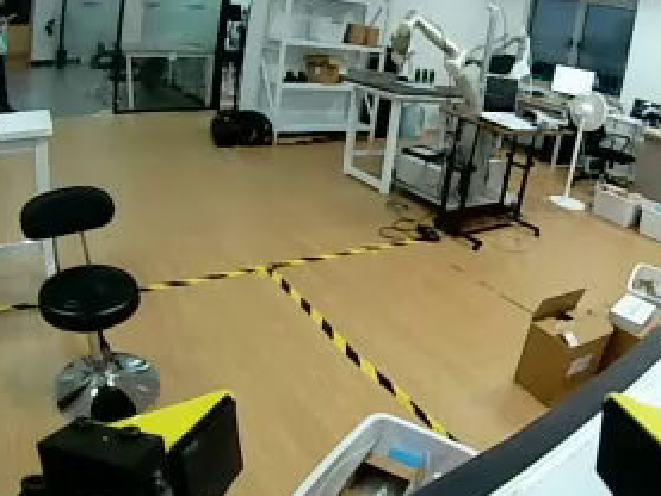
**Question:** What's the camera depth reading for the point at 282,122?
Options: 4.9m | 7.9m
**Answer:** 4.9m

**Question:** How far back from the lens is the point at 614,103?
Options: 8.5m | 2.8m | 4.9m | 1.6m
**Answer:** 4.9m

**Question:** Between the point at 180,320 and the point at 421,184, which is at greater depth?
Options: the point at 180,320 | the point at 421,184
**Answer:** the point at 421,184

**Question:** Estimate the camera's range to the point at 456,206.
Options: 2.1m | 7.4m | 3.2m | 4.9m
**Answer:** 3.2m

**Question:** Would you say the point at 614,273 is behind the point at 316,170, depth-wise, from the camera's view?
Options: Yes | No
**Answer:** No

